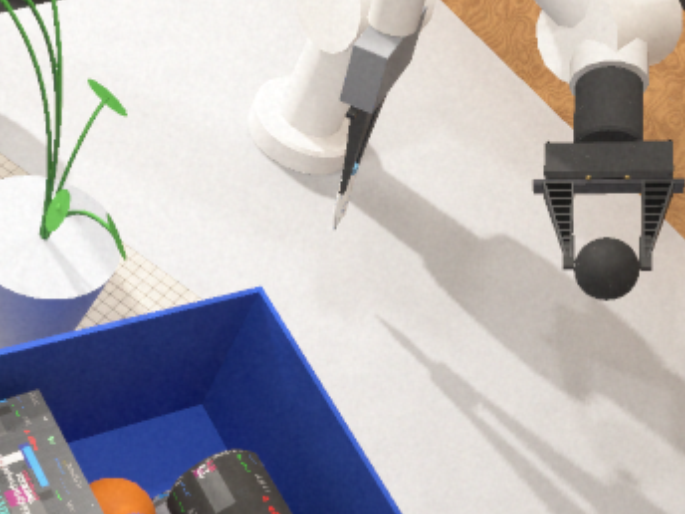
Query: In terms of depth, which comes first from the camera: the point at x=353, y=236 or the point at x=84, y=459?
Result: The point at x=84, y=459.
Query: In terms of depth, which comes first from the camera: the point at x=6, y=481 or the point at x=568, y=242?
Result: The point at x=6, y=481.
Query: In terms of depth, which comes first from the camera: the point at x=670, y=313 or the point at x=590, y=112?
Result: The point at x=590, y=112.
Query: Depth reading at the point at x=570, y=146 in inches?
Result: ~47.1 in.
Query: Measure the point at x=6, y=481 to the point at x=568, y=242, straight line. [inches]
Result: ~22.3 in.
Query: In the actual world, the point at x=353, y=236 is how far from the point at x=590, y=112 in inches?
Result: ~11.3 in.
